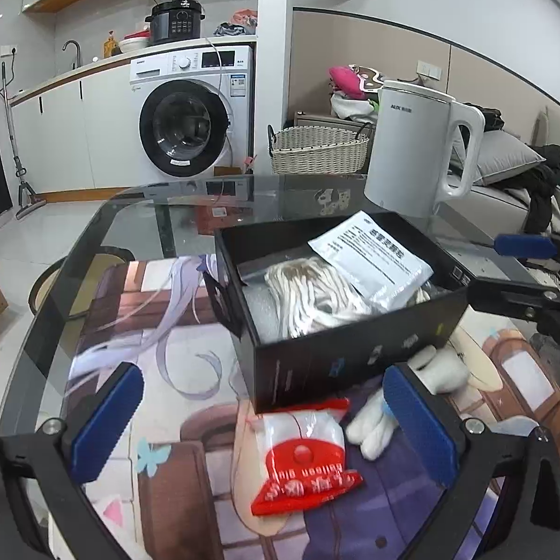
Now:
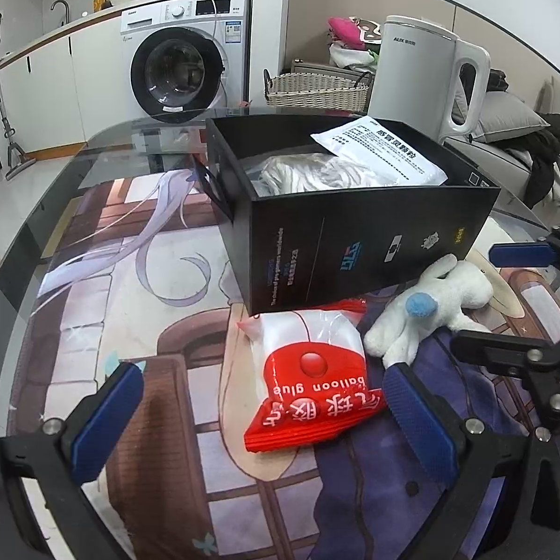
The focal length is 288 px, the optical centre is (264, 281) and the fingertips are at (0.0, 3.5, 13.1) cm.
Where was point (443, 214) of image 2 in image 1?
[421, 319]
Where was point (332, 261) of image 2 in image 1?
[321, 370]
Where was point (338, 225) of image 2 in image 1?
[326, 345]
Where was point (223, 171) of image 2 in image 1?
[230, 287]
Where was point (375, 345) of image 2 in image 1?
[355, 435]
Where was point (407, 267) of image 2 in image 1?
[389, 361]
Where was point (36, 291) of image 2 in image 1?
[65, 368]
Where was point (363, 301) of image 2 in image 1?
[347, 399]
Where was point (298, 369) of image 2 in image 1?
[291, 459]
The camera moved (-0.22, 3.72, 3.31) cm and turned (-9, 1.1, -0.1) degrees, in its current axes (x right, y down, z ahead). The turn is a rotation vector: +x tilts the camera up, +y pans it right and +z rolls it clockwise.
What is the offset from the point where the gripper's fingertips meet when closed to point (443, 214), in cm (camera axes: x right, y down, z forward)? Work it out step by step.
Same point in image 1: (421, 319)
Lens distortion: too large to triangulate
Estimated depth ≈ 13.6 cm
Right of the camera ≈ 10.0 cm
Down from the camera ≈ -3.7 cm
From the fingertips = (right, down, depth) - fingertips = (10.0, -3.7, 13.6) - (0.0, 3.5, 13.1) = (10.0, -7.2, 0.5) cm
Would the fingertips close on that exact spot? no
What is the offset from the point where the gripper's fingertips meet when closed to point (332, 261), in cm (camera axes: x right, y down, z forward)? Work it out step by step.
Same point in image 1: (321, 370)
Lens distortion: too large to triangulate
Estimated depth ≈ 13.4 cm
Right of the camera = (x - centre x) × depth / focal length = (332 - 264) × 13.4 / 288 = 3.2 cm
Down from the camera = (y - centre y) × depth / focal length = (261 - 281) × 13.4 / 288 = -0.9 cm
From the fingertips = (right, down, depth) - fingertips = (3.2, -0.9, 13.4) - (0.0, 3.5, 13.1) = (3.2, -4.4, 0.3) cm
Would the fingertips close on that exact spot? no
